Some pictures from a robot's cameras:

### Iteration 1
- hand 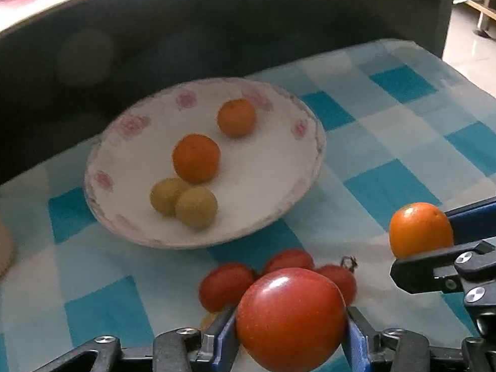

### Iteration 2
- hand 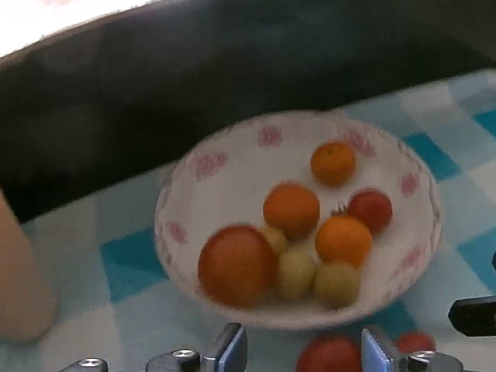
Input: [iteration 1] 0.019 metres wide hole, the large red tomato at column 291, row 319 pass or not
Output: No
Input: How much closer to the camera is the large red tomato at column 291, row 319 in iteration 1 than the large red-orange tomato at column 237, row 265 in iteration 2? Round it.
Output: 0.09 metres
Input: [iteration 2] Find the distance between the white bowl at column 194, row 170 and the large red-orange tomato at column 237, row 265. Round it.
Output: 0.11 metres
